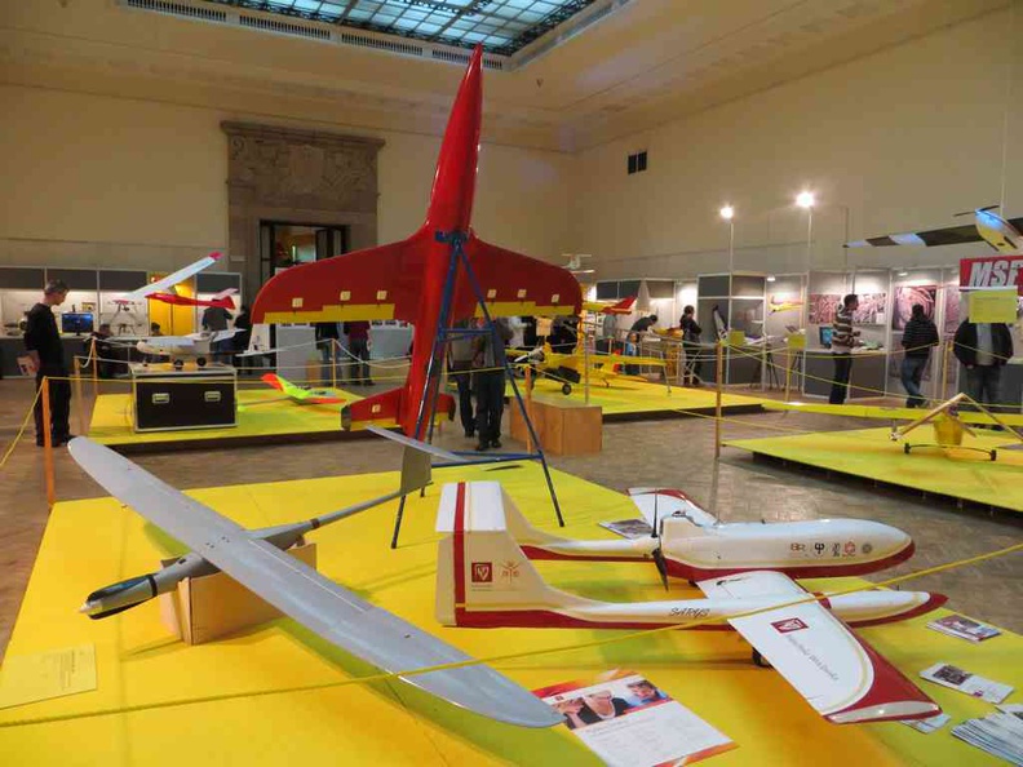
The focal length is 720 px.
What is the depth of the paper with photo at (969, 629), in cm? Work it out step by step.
Edges: (934, 619), (995, 637)
Actual size ≈ 29.6 cm
Size in the image = √((995 − 934)² + (637 − 619)²) = 64 px
Depth = focal length × actual size / size in the image = 720 × 29.6 / 64 = 333.0 cm
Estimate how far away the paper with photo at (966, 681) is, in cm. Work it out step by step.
Edges: (927, 668), (1007, 697)
Actual size ≈ 34.0 cm
Size in the image = √((1007 − 927)² + (697 − 668)²) = 85 px
Depth = focal length × actual size / size in the image = 720 × 34.0 / 85 = 288.0 cm
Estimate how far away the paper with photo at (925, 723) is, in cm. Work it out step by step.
Edges: (901, 724), (949, 714)
Actual size ≈ 17.3 cm
Size in the image = √((949 − 901)² + (724 − 714)²) = 49 px
Depth = focal length × actual size / size in the image = 720 × 17.3 / 49 = 254.2 cm
